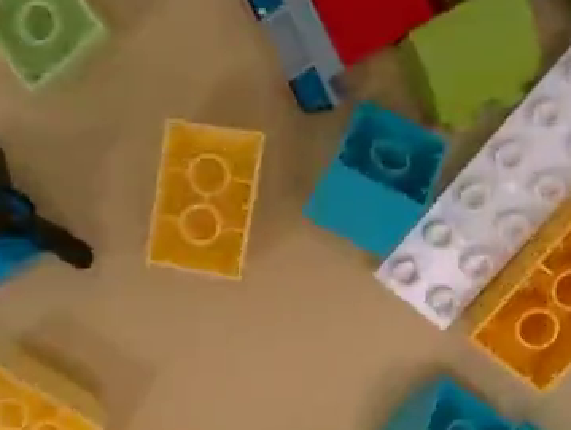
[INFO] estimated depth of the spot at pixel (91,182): 22.8 cm
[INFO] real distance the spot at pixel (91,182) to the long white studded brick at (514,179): 14.7 cm
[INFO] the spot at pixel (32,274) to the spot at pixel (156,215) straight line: 6.6 cm
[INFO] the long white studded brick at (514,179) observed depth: 21.5 cm
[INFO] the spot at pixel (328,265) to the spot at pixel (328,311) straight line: 1.7 cm
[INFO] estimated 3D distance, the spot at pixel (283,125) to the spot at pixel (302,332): 7.6 cm
